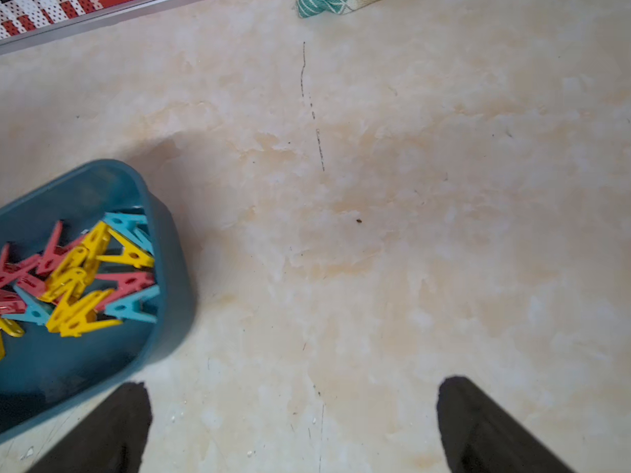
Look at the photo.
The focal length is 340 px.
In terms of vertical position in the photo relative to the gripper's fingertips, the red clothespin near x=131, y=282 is further up.
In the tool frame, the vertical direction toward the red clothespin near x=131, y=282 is down.
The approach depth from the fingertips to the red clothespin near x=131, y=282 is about 0.185 metres.
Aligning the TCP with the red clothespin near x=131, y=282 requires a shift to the left.
